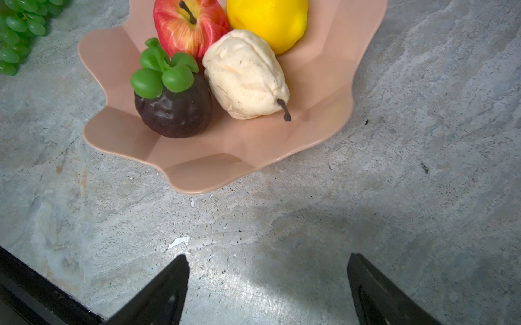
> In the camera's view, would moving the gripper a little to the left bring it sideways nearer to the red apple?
Yes
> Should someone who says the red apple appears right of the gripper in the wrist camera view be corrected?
Yes
